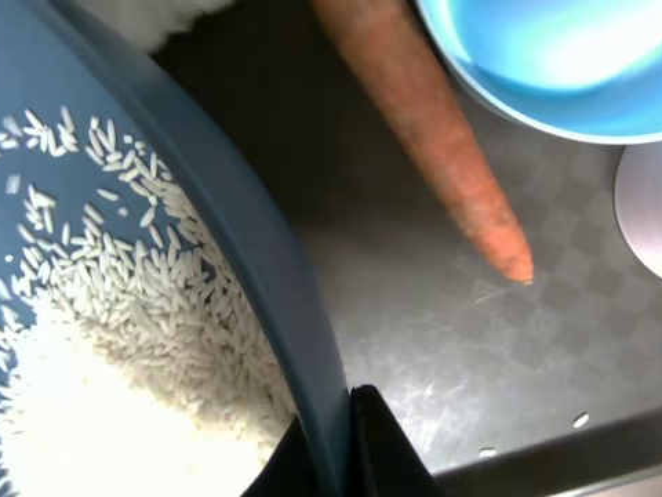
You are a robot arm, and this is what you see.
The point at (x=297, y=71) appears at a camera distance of 7 inches.
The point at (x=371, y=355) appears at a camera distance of 7 inches.
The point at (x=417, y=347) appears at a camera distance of 7 inches.
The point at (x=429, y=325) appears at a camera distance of 7 inches.
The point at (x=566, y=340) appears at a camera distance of 7 inches.
